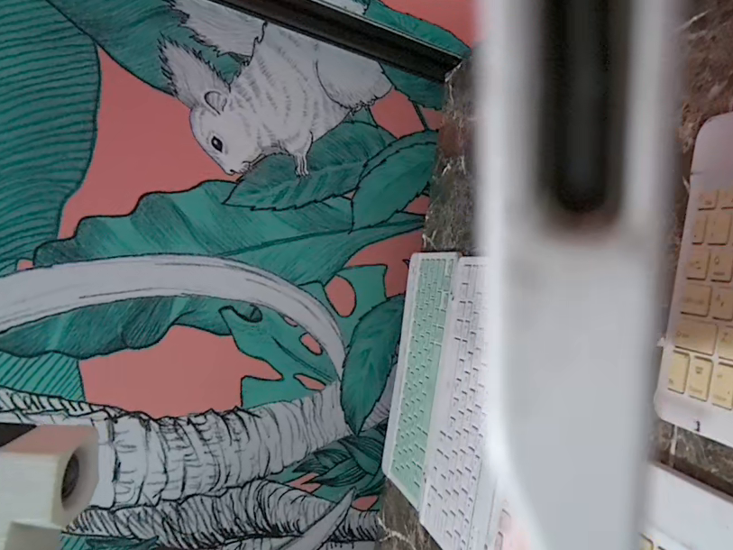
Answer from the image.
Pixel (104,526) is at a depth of 0.728 metres.
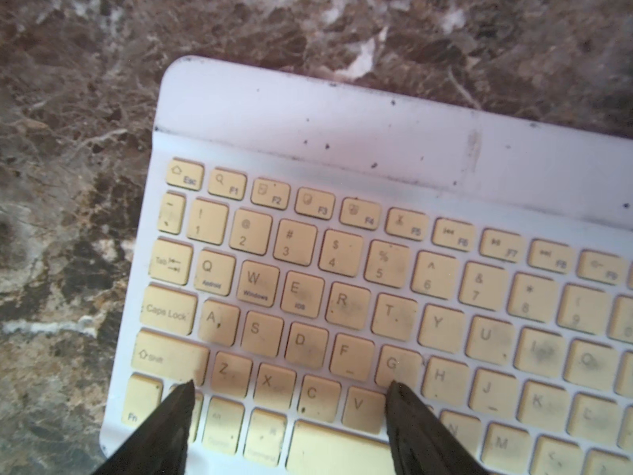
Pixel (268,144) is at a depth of 0.099 metres.
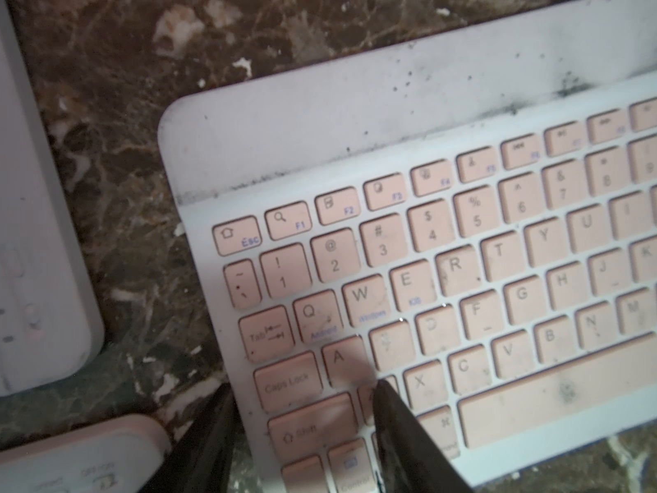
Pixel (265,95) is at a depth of 0.084 metres.
